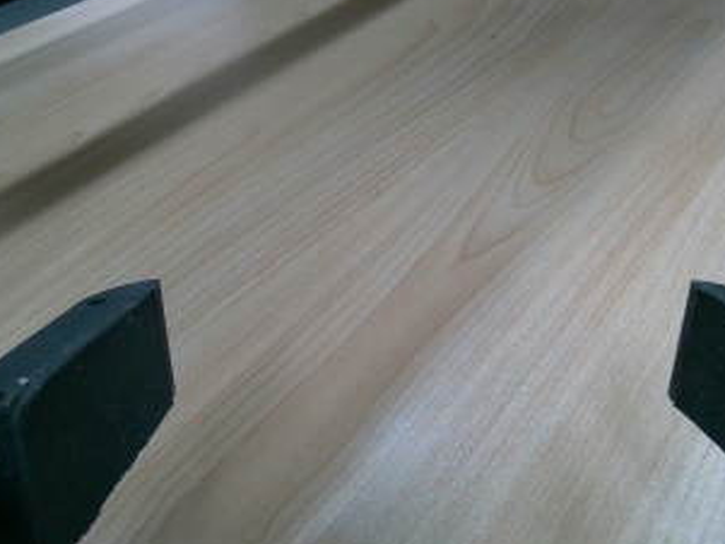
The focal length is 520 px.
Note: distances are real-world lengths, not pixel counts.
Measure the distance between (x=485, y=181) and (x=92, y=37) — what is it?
0.334 metres

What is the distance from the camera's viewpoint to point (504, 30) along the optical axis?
0.920ft

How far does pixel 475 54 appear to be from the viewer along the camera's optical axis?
10.42 inches

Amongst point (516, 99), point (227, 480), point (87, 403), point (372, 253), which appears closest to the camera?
point (87, 403)

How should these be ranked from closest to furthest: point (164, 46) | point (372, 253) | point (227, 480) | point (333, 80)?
1. point (227, 480)
2. point (372, 253)
3. point (333, 80)
4. point (164, 46)

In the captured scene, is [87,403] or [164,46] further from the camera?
[164,46]

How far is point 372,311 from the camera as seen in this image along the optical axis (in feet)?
0.516

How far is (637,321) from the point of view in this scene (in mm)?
140

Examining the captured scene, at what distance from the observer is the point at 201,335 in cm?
16.2

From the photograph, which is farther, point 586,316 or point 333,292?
point 333,292

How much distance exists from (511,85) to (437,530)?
0.642 feet

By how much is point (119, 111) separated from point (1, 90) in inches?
4.49

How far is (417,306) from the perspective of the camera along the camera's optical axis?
0.156m

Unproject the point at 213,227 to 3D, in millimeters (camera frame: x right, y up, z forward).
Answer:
(-56, 17, 198)

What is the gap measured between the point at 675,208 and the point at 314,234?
0.120m

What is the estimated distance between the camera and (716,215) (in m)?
0.162

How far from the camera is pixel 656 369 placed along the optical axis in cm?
12.9

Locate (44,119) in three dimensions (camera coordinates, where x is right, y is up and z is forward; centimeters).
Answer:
(-17.7, 8.5, 29.1)

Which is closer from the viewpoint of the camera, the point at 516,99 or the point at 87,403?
the point at 87,403

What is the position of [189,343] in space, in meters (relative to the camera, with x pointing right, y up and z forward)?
(-0.053, -0.022, 0.160)

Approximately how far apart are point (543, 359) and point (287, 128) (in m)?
0.160

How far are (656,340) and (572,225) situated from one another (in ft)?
0.159

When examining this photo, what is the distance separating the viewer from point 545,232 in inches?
6.65
